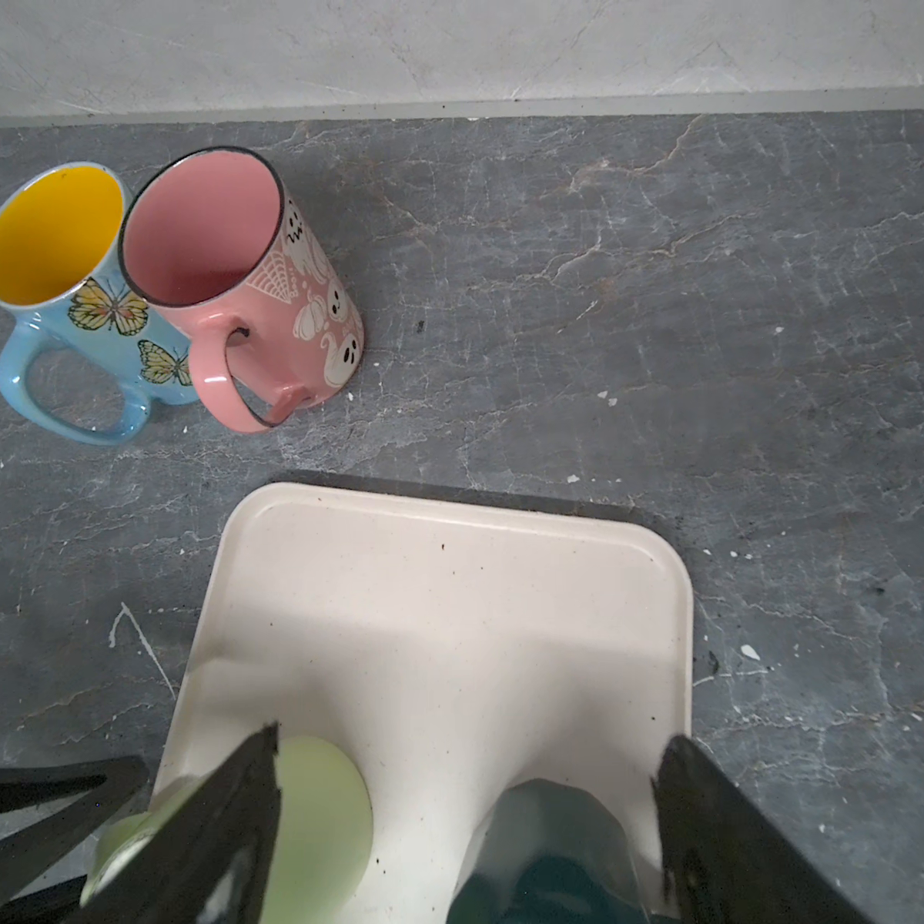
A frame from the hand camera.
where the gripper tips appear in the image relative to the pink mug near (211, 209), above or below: below
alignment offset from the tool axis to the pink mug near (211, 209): 143 mm to the left, 77 mm up
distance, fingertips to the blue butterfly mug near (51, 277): 353 mm
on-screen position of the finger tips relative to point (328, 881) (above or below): above
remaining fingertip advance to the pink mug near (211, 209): 242 mm
